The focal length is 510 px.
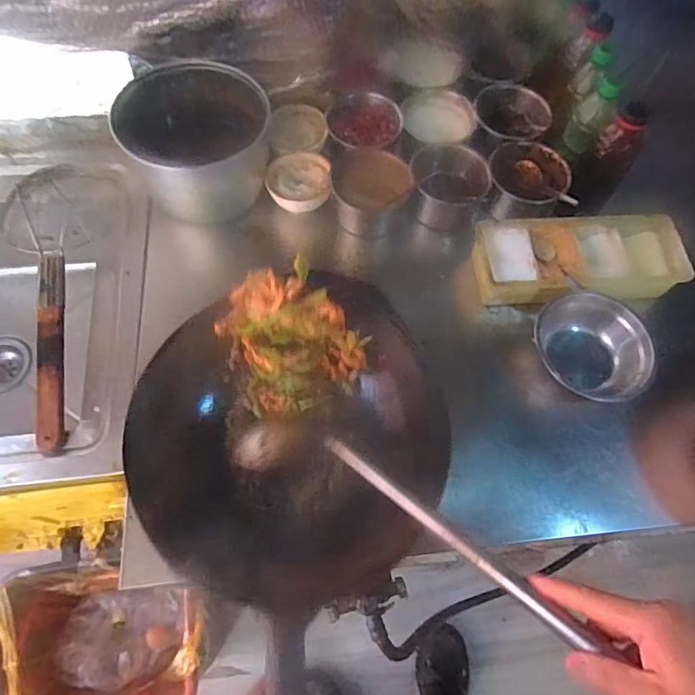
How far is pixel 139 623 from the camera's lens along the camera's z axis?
1.046m

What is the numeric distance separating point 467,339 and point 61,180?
675 mm

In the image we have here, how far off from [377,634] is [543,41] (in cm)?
100.2

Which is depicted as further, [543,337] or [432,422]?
[543,337]

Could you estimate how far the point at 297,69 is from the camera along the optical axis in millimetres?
824

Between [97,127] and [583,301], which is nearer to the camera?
[583,301]

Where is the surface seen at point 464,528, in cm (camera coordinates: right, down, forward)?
(15.2, 23.5, 66.0)

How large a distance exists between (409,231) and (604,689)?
69.8 cm

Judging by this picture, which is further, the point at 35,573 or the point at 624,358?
the point at 35,573

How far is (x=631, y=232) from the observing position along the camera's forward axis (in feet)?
2.641

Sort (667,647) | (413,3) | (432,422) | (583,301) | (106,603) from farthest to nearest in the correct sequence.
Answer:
(106,603), (413,3), (583,301), (432,422), (667,647)

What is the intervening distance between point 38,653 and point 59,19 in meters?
1.073

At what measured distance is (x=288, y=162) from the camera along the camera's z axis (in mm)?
850

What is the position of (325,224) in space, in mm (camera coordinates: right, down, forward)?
(-39, -218, 898)

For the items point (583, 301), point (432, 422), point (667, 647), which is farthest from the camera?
point (583, 301)

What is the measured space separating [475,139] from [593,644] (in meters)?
0.785

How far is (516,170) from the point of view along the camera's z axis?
0.866 m

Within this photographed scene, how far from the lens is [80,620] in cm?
100.2

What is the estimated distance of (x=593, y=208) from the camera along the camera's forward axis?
86.6 cm

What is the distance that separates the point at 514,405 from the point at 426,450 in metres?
0.222

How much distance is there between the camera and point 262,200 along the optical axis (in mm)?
835

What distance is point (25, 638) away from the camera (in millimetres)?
922

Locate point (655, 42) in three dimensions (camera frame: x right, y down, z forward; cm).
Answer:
(52.6, -52.1, 86.6)
